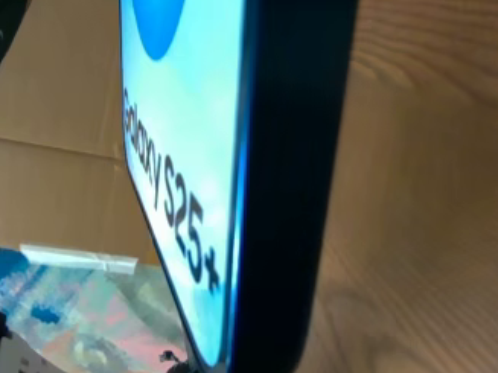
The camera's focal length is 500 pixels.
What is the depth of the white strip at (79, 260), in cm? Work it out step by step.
True size ≈ 22.5 cm
Edges: (22, 253), (134, 267)
Size in the image = √((134 - 22)² + (267 - 253)²) = 113 px
Distance from the camera = focal length × true size / size in the image = 500 × 22.5 / 113 = 99.6 cm
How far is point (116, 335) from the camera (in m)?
1.108
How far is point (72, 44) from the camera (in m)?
0.840
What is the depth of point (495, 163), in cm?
32.9
